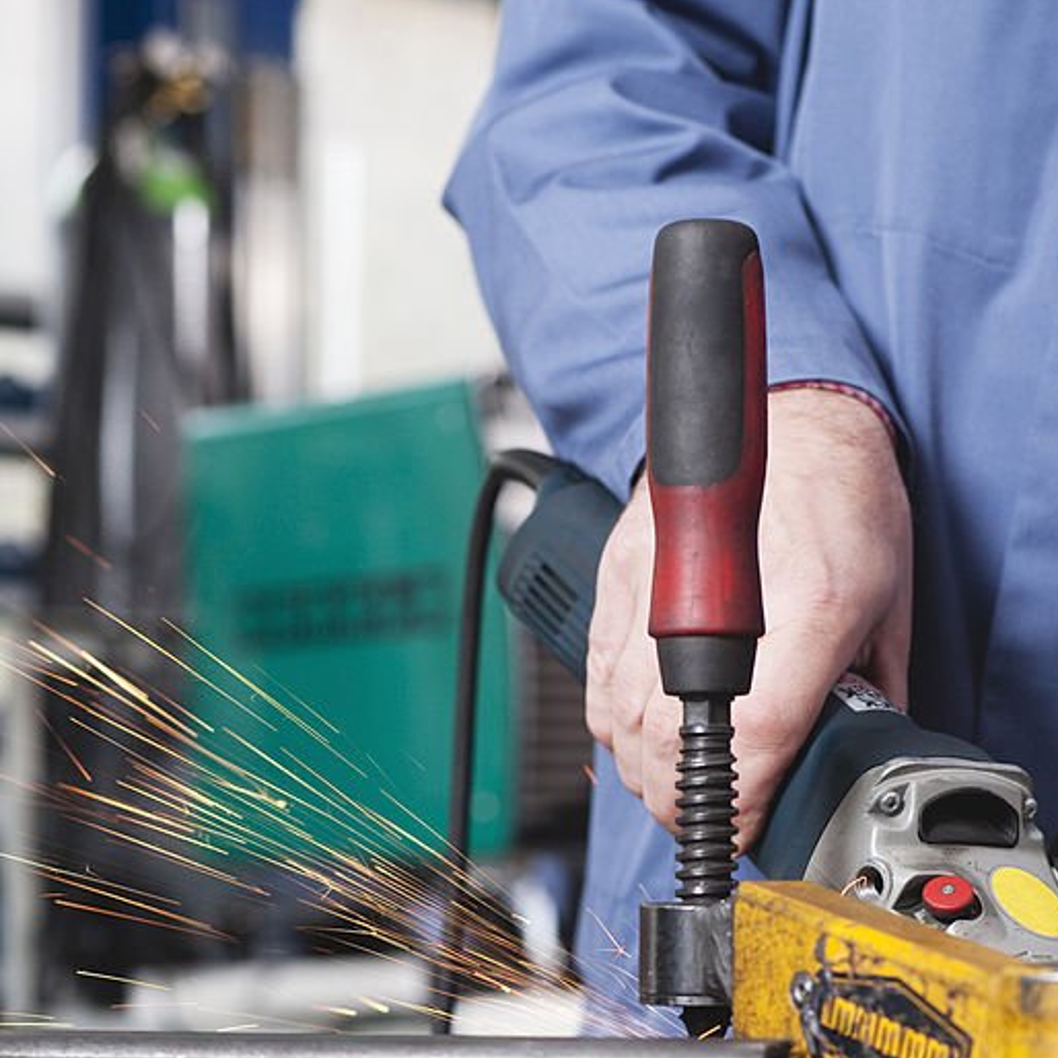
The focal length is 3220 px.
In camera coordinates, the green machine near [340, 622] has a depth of 271 centimeters.
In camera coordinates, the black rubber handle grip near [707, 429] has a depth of 96 centimeters.
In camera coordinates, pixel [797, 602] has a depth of 103 centimeters.
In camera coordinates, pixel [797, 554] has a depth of 104 centimeters.
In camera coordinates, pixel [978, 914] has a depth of 92 centimeters.
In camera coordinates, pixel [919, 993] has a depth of 82 centimeters.
